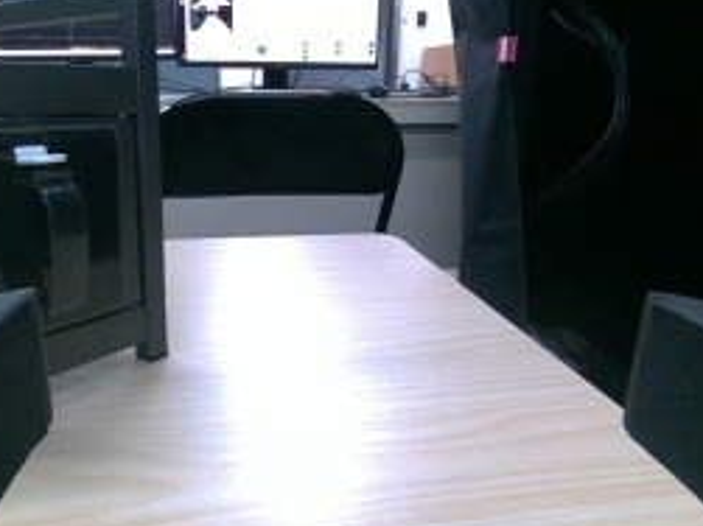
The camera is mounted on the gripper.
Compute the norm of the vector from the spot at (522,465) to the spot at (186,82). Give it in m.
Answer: around 2.098m
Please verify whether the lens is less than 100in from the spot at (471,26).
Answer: yes
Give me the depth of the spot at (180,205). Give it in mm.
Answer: around 1631mm
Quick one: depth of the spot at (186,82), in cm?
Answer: around 204.3cm
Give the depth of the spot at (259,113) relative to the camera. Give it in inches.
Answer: around 30.5in
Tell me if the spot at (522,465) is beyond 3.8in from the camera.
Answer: yes
